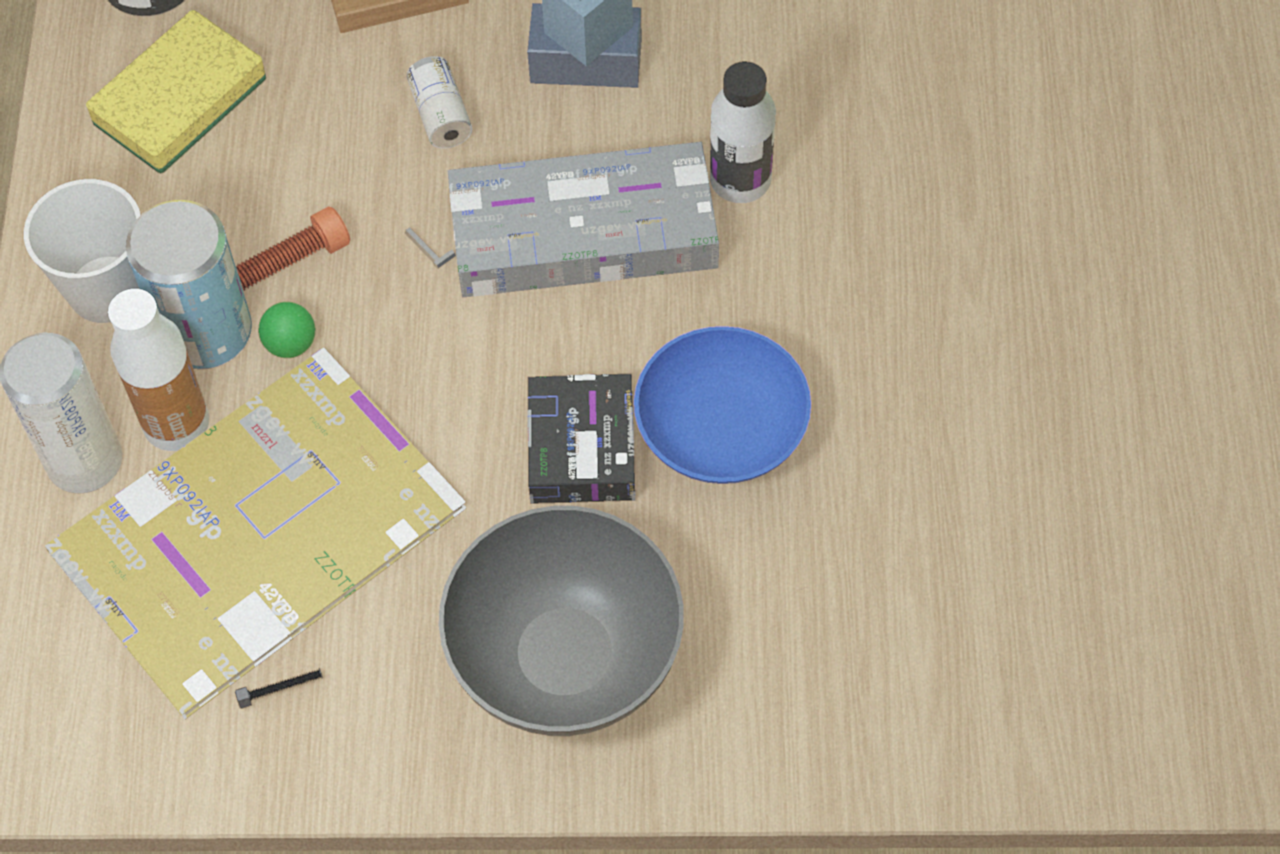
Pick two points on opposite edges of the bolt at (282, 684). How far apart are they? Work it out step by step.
Actual size ≈ 5.6 cm
Opposite edges: (237, 699), (320, 672)
Apparent size = √((320 - 237)² + (699 - 672)²) = 87 px
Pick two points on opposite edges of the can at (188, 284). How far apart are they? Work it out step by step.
Actual size ≈ 5.8 cm
Opposite edges: (153, 296), (236, 269)
Apparent size = √((236 - 153)² + (296 - 269)²) = 87 px
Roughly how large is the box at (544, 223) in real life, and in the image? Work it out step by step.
Actual size ≈ 18.3 cm
Opposite edges: (454, 233), (712, 205)
Apparent size = √((712 - 454)² + (233 - 205)²) = 260 px
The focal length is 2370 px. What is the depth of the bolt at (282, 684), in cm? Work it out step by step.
Distance from the camera = focal length × actual size / apparent size = 2370 × 5.6 / 87 = 152.6 cm
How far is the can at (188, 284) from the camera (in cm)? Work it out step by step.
Distance from the camera = focal length × actual size / apparent size = 2370 × 5.8 / 87 = 158.0 cm
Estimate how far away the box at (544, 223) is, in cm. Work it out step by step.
Distance from the camera = focal length × actual size / apparent size = 2370 × 18.3 / 260 = 166.8 cm
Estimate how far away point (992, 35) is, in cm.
179.3
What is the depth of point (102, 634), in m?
1.570
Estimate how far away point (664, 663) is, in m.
1.513
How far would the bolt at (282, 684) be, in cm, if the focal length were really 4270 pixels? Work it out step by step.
Distance from the camera = focal length × actual size / apparent size = 4270 × 5.6 / 87 = 274.9 cm
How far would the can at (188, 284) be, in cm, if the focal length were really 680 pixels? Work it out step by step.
Distance from the camera = focal length × actual size / apparent size = 680 × 5.8 / 87 = 45.3 cm
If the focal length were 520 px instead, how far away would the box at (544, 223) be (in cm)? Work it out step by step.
Distance from the camera = focal length × actual size / apparent size = 520 × 18.3 / 260 = 36.6 cm
